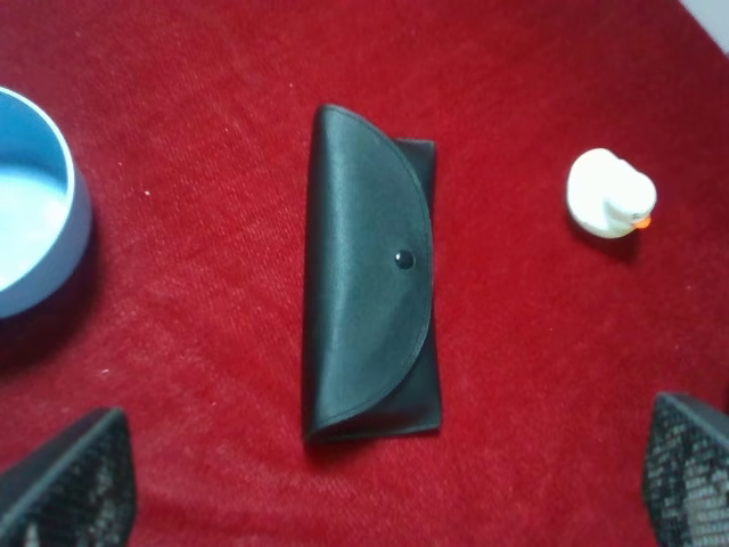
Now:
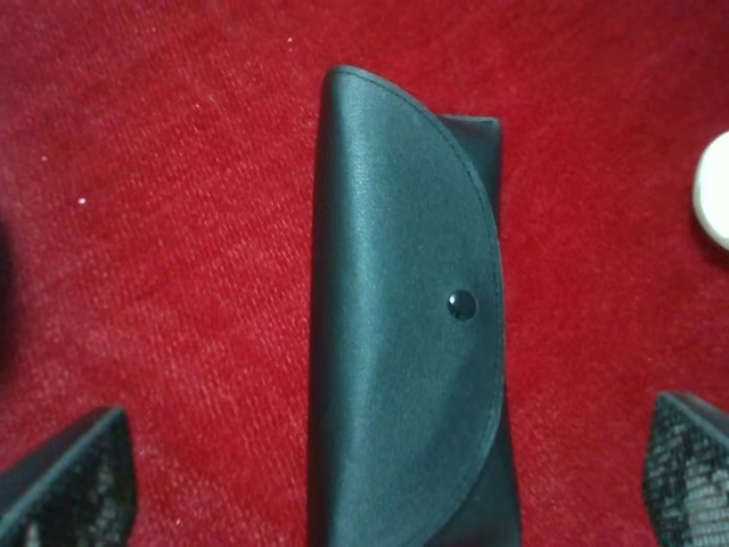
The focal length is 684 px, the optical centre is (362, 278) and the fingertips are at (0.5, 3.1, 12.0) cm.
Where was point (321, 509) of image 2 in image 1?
[311, 385]
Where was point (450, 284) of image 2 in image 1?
[397, 246]
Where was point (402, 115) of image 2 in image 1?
[367, 137]
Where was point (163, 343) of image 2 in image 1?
[203, 288]
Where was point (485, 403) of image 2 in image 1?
[418, 322]
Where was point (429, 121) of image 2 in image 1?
[385, 141]
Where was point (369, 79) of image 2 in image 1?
[346, 113]
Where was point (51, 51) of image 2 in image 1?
[124, 90]
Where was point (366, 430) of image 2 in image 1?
[341, 334]
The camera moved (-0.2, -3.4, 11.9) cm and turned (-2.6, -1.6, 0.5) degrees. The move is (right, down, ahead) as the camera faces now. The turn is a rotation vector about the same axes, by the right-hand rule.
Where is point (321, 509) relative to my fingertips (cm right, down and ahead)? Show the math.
In image 1: (311, 385)
Lens distortion: small
Without the rotation = (311, 385) rotated by (2.6, 1.6, -0.5) degrees = (331, 354)
Disparity in y = 354 - 509 = -155 px
Pixels from centre = 354 - 278 = 76 px
Depth = (focal length * move down - pixels from centre * move ahead) / disparity = (684 * (-3.4) - 76 * 11.9) / (-155) = (-2325.6 - 904.4) / (-155) = -3230 / (-155) = 20.8 cm
Right of the camera = (x - centre x) * depth / focal length = (321 - 362) * 20.8 / 684 = -1.2 cm
Down from the camera = (y - centre y) * depth / focal length = (509 - 278) * 20.8 / 684 = 7.0 cm
Offset = (right, down, depth) - fingertips = (-1.2, 7.0, 20.8) - (0.5, 3.1, 12.0) = (-1.7, 3.9, 8.8) cm
Between the fingers? no
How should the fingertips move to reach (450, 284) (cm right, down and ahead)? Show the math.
In image 1: (397, 246)
Lens distortion: small
Without the rotation = (397, 246) rotated by (2.6, 1.6, -0.5) degrees = (416, 214)
Disparity in y = 214 - 284 = -70 px
Pixels from centre = 214 - 278 = -64 px
Depth = (focal length * move down - pixels from centre * move ahead) / disparity = (684 * (-3.4) - (-64) * 11.9) / (-70) = (-2325.6 - (-761.6)) / (-70) = -1564 / (-70) = 22.3 cm
Right of the camera = (x - centre x) * depth / focal length = (450 - 362) * 22.3 / 684 = 2.9 cm
Down from the camera = (y - centre y) * depth / focal length = (284 - 278) * 22.3 / 684 = 0.2 cm
Offset = (right, down, depth) - fingertips = (2.9, 0.2, 22.3) - (0.5, 3.1, 12.0) = (2.4, -2.9, 10.3) cm
Between the fingers? no
